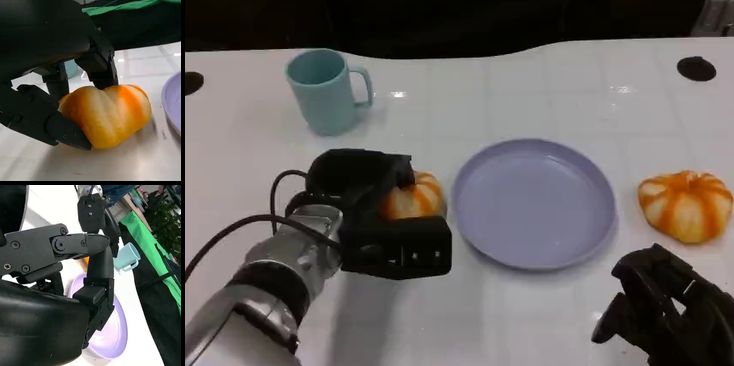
Q: How far into the scene is the bread at pixel (107, 115), counting from the camera?
1) 20 cm 2) 12 cm
A: 2
Q: What's the depth of the spot at (154, 58) in this frame?
1) 56 cm 2) 33 cm 3) 11 cm 4) 19 cm
A: 2
Q: What's the straight distance from the bread at pixel (107, 115) over to the spot at (153, 31)?
1) 55 cm 2) 24 cm 3) 36 cm
A: 1
Q: Would the spot at (178, 90) be farther from the viewpoint than the spot at (151, 149)?
1) Yes 2) No
A: 1
Q: At what distance from the camera does the spot at (15, 148) appear?
1) 17 cm 2) 38 cm 3) 25 cm
A: 1
Q: Tell me the distance from the camera to the spot at (153, 31).
1) 56 cm 2) 32 cm
A: 1
Q: Which is closer to the camera if you compare the spot at (138, 144) and the spot at (114, 118)?
1) the spot at (114, 118) 2) the spot at (138, 144)
A: 1
Q: Determine the distance from the spot at (114, 118) to the spot at (138, 144).
1) 5 cm 2) 9 cm
A: 1
